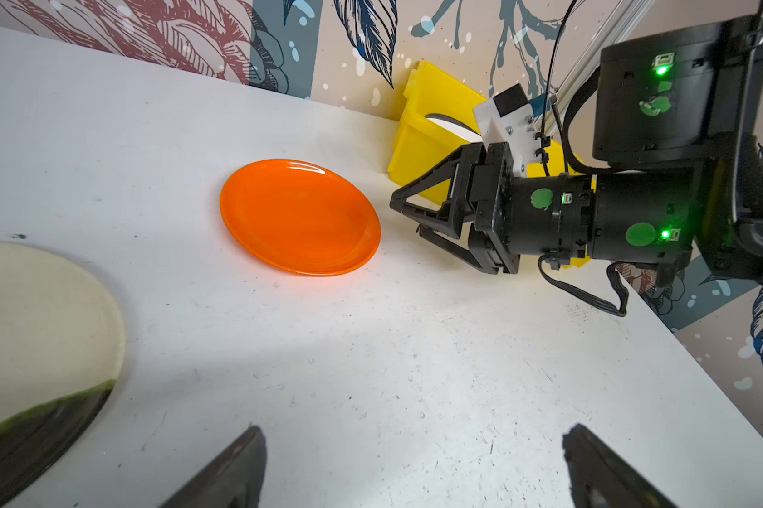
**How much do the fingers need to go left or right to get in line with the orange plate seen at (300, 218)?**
11.8 cm to the left.

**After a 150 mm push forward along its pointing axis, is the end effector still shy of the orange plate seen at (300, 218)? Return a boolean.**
True

